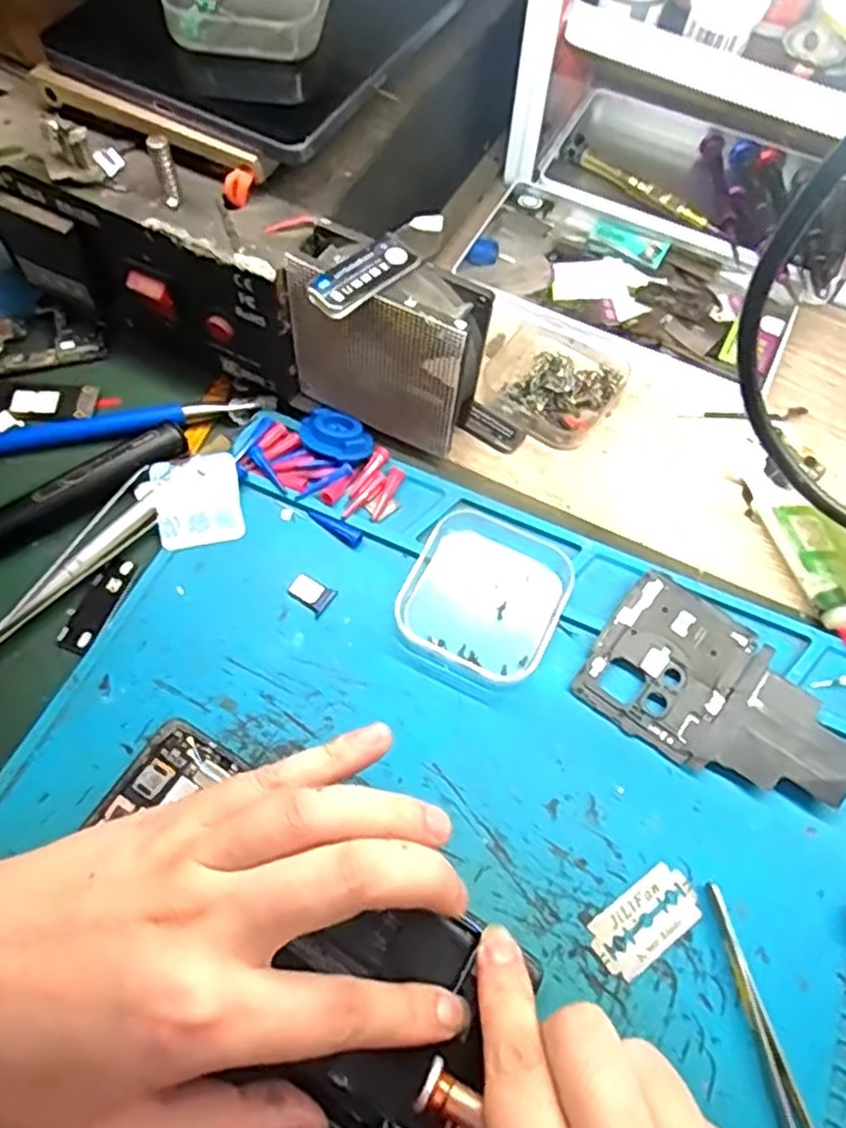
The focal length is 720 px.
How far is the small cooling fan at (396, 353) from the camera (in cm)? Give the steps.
Edges: (425, 265), (425, 454)
Physical size ~ 8.2 cm
Size in the image = 454 - 265 = 189 px
Distance from the camera = focal length * physical size / size in the image = 720 * 8.2 / 189 = 31.2 cm
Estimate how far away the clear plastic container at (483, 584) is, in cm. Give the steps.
Edges: (412, 567), (554, 632)
Physical size ~ 6.7 cm
Size in the image = sqrt((554 - 412)**2 + (632 - 567)**2) = 156 px
Distance from the camera = focal length * physical size / size in the image = 720 * 6.7 / 156 = 30.9 cm
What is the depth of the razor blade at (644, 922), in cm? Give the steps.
Edges: (600, 961), (690, 885)
Physical size ~ 4.3 cm
Size in the image = sqrt((690 - 600)**2 + (961 - 885)**2) = 118 px
Distance from the camera = focal length * physical size / size in the image = 720 * 4.3 / 118 = 26.2 cm
